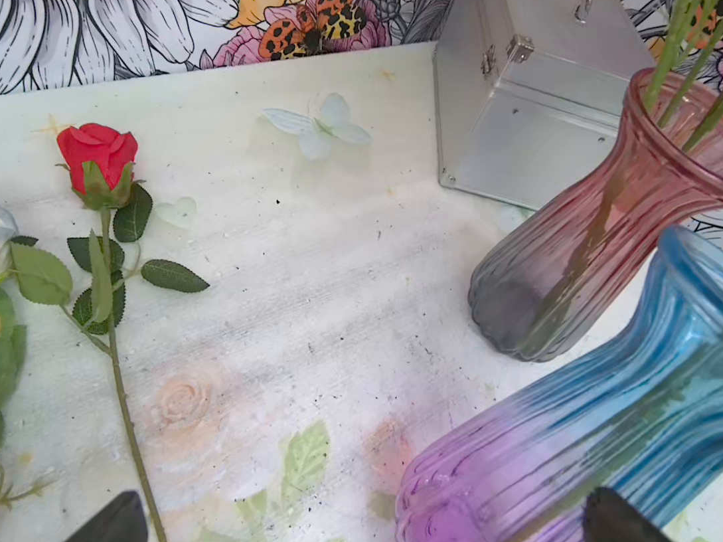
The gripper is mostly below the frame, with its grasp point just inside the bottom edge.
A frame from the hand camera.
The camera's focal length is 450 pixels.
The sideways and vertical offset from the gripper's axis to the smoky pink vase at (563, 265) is 15 centimeters to the right and 6 centimeters down.
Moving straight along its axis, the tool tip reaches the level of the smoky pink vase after 24 centimeters.
